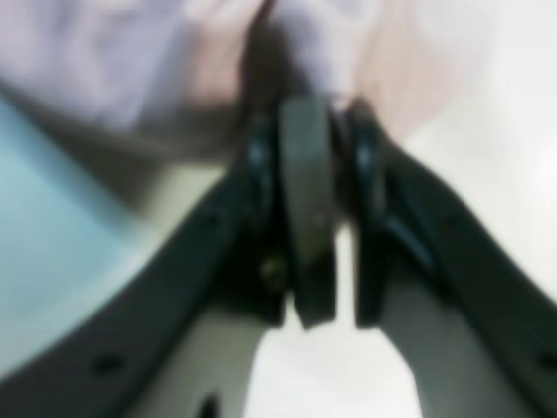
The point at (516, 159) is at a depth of 22 centimeters.
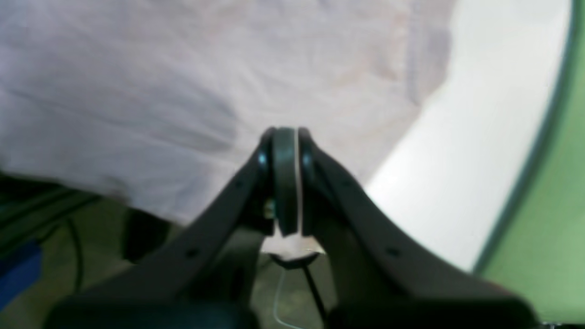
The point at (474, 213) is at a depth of 20 centimeters.
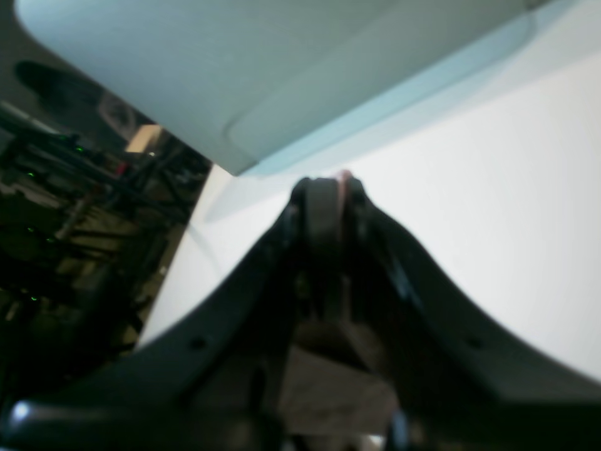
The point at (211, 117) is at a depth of 68 centimeters.
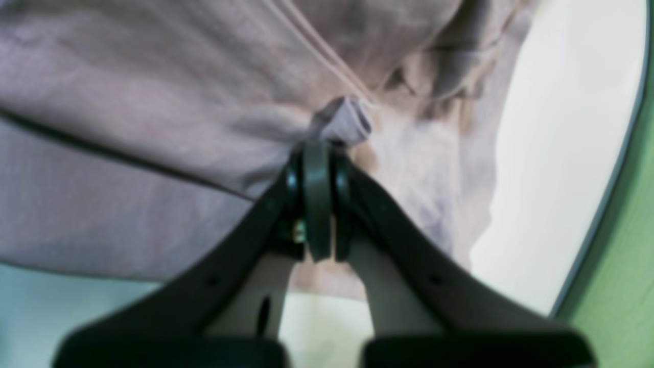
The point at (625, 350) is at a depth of 21 centimeters.
